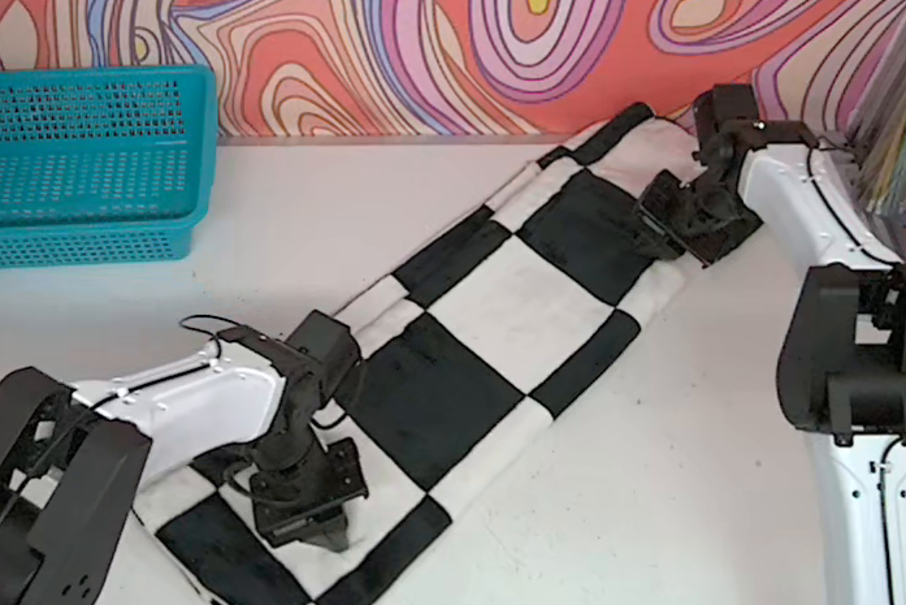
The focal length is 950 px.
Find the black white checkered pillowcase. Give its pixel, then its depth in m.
(467, 345), 1.019 m
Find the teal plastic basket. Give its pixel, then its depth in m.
(130, 174), 1.194 m
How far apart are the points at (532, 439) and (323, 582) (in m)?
0.258
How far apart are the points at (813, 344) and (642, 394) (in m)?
0.320
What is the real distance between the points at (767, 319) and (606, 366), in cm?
20.3
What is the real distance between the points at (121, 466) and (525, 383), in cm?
57.4
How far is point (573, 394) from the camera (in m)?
0.985
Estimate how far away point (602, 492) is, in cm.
92.6
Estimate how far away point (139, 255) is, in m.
1.078
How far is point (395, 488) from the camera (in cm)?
93.0
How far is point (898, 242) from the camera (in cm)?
118.5
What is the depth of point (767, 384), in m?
1.002
